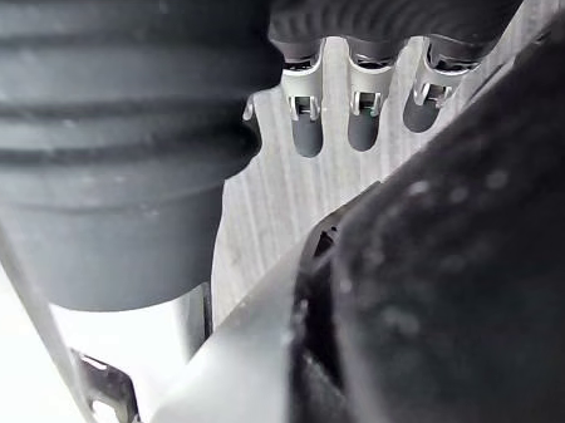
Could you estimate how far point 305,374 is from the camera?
77 mm

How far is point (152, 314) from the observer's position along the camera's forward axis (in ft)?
0.313

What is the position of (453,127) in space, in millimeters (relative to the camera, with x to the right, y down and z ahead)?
(32, -16, 71)

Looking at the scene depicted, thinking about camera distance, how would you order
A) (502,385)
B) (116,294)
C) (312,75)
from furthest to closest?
(312,75)
(116,294)
(502,385)

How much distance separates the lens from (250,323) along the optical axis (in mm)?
62

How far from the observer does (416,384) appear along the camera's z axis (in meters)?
0.071

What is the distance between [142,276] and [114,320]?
0.141 feet

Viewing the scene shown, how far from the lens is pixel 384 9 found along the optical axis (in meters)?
0.065

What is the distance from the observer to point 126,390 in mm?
115

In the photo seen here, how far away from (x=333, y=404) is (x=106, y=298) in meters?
0.050

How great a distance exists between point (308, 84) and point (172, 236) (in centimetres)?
10.7

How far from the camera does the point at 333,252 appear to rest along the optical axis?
0.225ft

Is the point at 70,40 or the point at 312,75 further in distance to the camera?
the point at 312,75

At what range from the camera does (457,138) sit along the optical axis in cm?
6.0

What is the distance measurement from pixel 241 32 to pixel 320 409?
0.229 feet

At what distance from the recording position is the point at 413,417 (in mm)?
71

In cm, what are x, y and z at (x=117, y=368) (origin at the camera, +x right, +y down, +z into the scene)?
(-4.8, 4.5, 10.9)

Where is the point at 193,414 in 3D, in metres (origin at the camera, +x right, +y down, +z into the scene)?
(-0.017, 0.038, 0.069)

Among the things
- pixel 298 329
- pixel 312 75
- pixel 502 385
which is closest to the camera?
pixel 502 385

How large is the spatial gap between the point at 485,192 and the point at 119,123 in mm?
45

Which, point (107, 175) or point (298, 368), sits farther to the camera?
point (298, 368)

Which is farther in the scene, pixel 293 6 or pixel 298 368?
pixel 298 368
